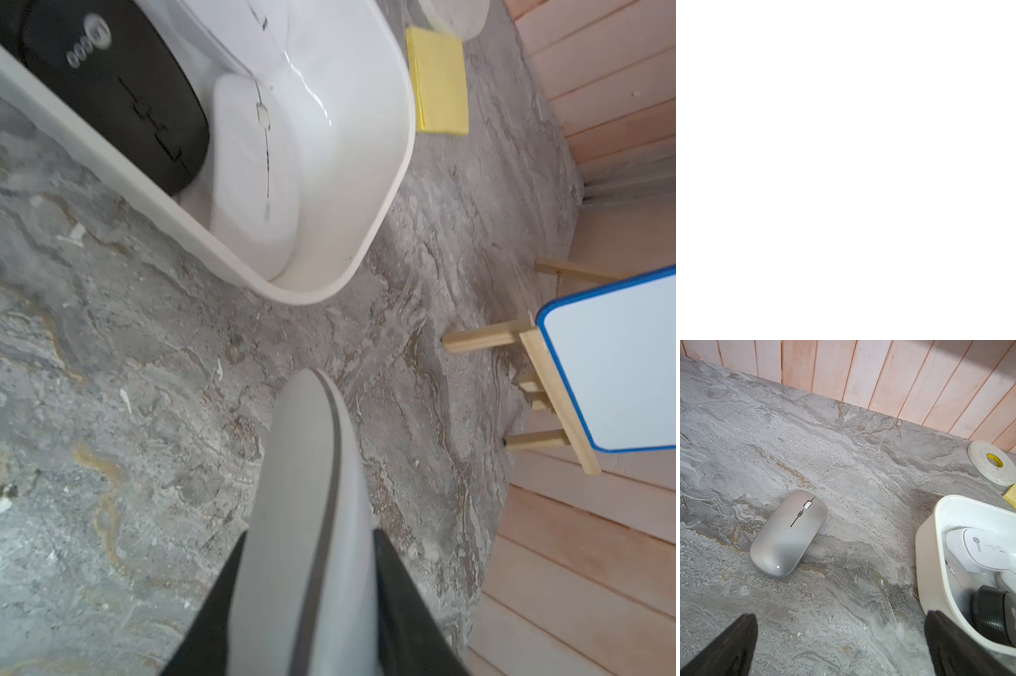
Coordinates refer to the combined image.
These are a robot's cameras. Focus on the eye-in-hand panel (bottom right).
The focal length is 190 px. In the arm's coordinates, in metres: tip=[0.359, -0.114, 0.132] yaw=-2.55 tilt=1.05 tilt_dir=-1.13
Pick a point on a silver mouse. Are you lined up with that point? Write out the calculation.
Silver mouse: pixel (788, 533)
Going straight down, the gripper lands at: (812, 629)
Offset right in the image: about -0.037 m
Offset up in the image: about 0.084 m
Image right, in the arm's axes = (cos(yaw), sin(yaw)) = (cos(-2.55), sin(-2.55)) = (-0.830, -0.558)
Image up, in the arm's axes = (-sin(yaw), cos(yaw)) = (0.558, -0.830)
Move = offset right * image right + offset up * image up = -0.037 * (-0.830, -0.558) + 0.084 * (0.558, -0.830) = (0.078, -0.049) m
Target = tip + move = (0.359, -0.114) + (0.078, -0.049) = (0.437, -0.163) m
Distance to move = sqrt(0.078^2 + (-0.049)^2) = 0.092 m
Lined up (within 0.02 m)? 0.092 >= 0.02, so no
